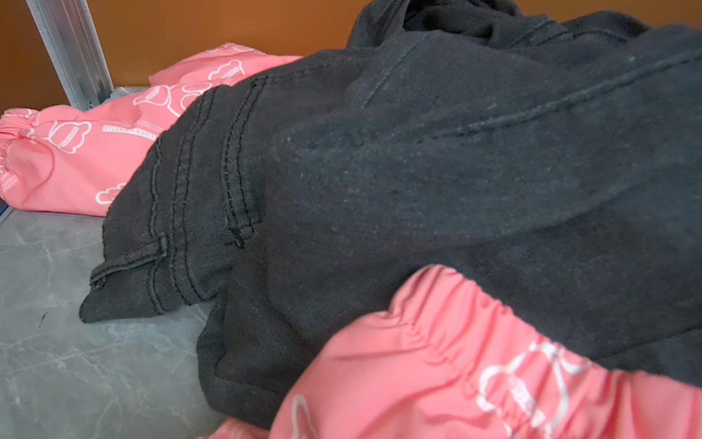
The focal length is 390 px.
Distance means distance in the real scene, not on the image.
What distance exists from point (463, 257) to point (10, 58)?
17.17 inches

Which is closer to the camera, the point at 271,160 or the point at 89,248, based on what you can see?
the point at 271,160

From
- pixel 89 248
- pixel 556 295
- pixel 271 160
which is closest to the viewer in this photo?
pixel 271 160

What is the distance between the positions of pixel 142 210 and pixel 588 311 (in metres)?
0.204

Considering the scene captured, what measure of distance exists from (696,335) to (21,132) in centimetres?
38.2

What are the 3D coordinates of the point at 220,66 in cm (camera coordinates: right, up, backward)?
(-12.1, 13.1, -35.1)

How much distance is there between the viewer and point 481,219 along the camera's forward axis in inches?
5.18

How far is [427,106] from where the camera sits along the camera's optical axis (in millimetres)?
168

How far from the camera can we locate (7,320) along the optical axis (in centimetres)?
18.8

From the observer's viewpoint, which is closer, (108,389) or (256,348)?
(256,348)

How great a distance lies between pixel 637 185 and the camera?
138 mm

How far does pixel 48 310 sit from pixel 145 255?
0.258ft

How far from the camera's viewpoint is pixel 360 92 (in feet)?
0.558

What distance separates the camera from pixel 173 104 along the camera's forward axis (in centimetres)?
30.3

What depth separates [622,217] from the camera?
0.447 feet

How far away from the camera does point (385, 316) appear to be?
121mm

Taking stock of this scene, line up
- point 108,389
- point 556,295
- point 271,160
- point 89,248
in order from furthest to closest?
1. point 89,248
2. point 108,389
3. point 556,295
4. point 271,160

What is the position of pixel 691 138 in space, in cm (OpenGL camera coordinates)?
(9.4, 2.0, -13.8)

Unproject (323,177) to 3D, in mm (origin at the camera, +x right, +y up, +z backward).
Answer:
(-9, 11, -113)

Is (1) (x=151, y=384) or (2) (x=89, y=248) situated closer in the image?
(1) (x=151, y=384)

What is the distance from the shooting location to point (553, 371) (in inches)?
4.25

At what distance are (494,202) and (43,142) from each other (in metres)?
0.301
